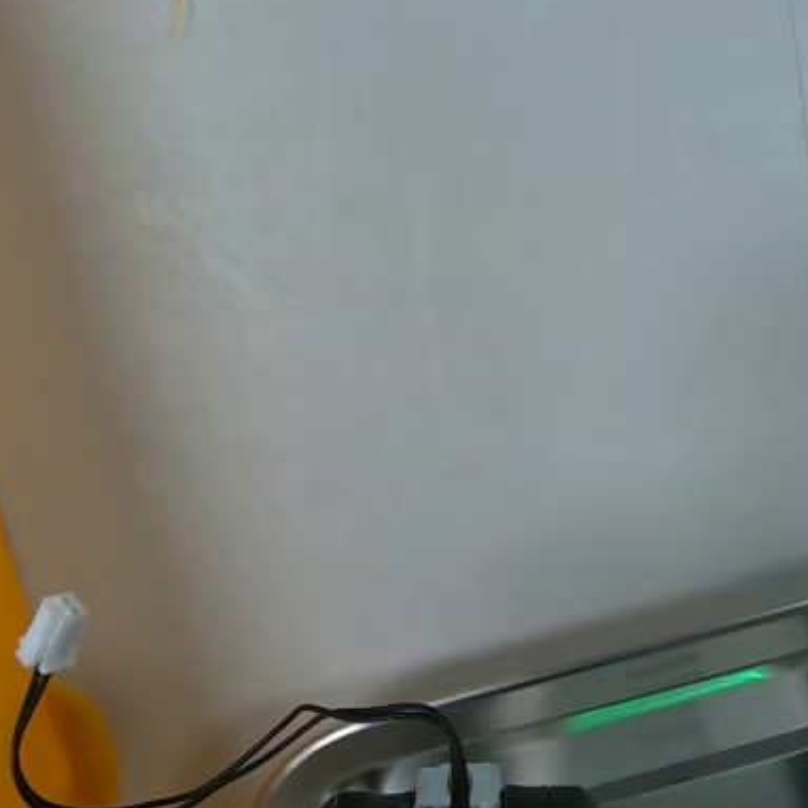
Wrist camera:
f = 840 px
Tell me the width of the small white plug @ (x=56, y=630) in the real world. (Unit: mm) Something like 11 millimeters.
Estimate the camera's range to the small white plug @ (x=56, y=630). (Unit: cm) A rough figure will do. 19 centimeters from the camera.
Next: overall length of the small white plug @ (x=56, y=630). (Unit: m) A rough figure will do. around 0.02 meters
